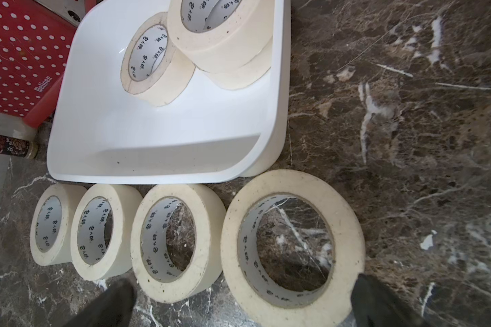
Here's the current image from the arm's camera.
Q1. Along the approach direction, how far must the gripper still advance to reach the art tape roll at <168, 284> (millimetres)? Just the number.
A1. 87

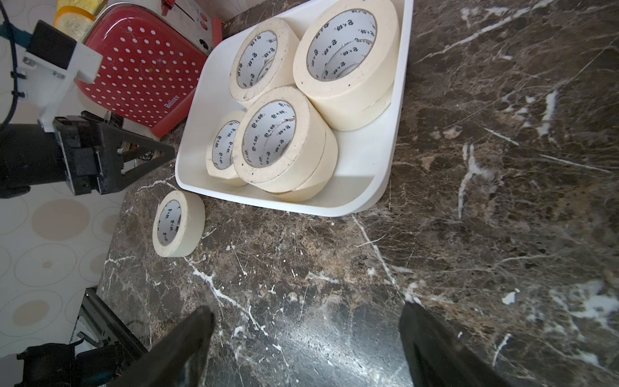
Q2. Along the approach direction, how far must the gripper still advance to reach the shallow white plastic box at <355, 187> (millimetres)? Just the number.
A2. 176

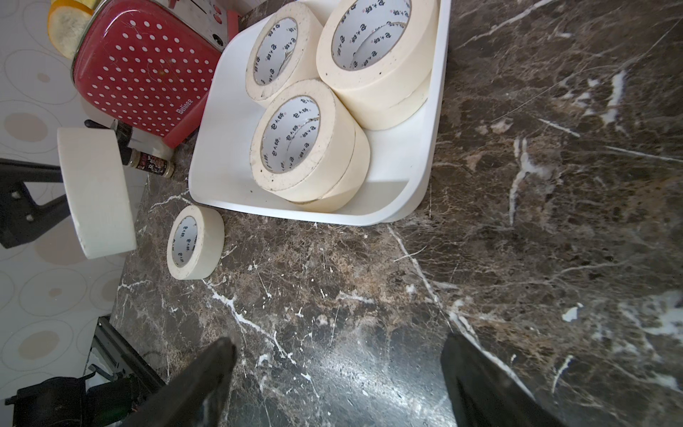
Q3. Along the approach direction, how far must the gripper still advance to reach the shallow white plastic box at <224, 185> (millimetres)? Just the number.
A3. 299

